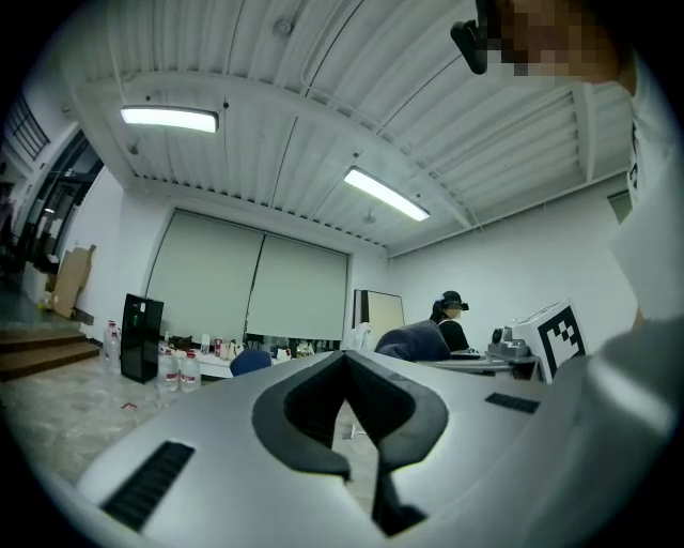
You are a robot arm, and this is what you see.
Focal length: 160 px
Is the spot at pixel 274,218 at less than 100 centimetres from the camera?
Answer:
No.
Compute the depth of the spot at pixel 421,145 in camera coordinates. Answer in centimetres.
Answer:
The camera is 126.9 centimetres from the spot at pixel 421,145.
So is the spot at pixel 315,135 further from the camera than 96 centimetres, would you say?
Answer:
Yes.
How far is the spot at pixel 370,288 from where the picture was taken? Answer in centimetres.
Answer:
The camera is 341.4 centimetres from the spot at pixel 370,288.
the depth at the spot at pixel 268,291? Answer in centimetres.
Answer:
It's roughly 263.5 centimetres from the lens.
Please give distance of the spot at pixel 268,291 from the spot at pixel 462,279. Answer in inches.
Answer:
Best guess: 128.8 inches.
